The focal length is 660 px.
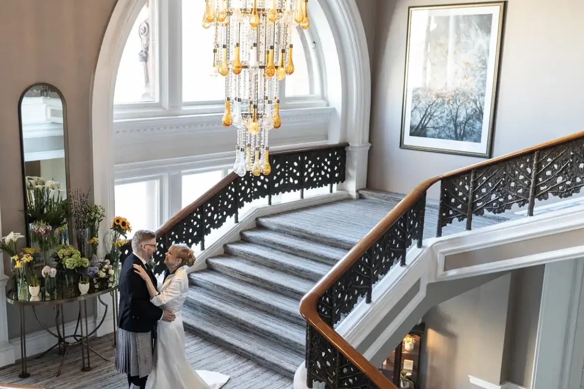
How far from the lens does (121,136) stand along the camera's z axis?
27.0ft

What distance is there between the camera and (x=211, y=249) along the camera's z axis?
29.2 feet

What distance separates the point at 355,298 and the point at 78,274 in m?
2.96

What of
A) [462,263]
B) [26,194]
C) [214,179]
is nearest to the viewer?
[26,194]

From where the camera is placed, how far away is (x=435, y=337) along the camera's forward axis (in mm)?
11978

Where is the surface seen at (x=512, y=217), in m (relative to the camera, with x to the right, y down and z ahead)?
(2.90, 0.31, 9.15)

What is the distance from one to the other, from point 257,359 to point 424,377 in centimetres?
590

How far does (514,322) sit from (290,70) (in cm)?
729

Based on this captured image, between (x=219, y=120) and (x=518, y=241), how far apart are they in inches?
169

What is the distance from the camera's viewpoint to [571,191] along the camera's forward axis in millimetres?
7281

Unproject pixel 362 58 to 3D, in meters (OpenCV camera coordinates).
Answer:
(1.11, -2.18, 10.82)

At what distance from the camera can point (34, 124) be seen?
668cm

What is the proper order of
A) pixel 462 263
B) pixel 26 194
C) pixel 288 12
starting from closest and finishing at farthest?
1. pixel 288 12
2. pixel 26 194
3. pixel 462 263

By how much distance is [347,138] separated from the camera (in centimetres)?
1110

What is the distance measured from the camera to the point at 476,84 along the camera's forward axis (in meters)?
10.1

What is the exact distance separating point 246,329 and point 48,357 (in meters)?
2.26

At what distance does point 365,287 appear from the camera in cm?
719

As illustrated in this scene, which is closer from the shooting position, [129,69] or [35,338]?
[35,338]

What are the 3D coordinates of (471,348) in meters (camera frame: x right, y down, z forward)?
(2.98, 2.60, 11.42)

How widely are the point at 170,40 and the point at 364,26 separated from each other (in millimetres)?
3446

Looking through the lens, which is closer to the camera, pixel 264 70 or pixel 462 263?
pixel 264 70

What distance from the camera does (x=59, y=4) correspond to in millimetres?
6685

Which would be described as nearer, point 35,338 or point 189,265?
point 189,265
